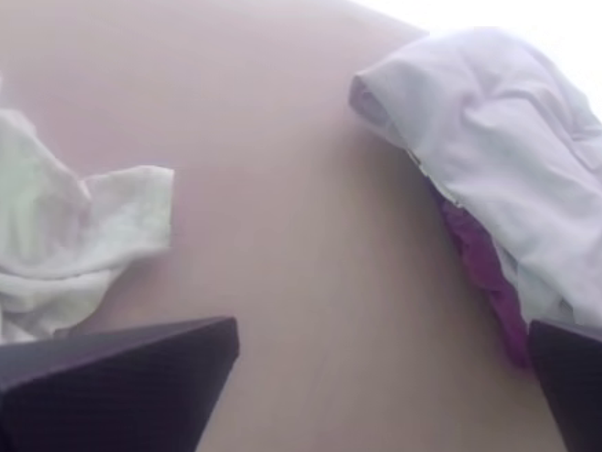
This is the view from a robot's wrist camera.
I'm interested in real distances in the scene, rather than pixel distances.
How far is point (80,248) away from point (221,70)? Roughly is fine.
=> 21 cm
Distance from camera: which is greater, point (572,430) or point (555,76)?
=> Point (555,76)
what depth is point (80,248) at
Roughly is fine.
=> 32 cm
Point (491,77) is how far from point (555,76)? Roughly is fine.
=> 7 cm
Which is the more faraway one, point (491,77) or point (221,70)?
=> Point (221,70)
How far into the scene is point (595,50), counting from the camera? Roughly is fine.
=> 62 cm
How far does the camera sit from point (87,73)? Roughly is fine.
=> 39 cm
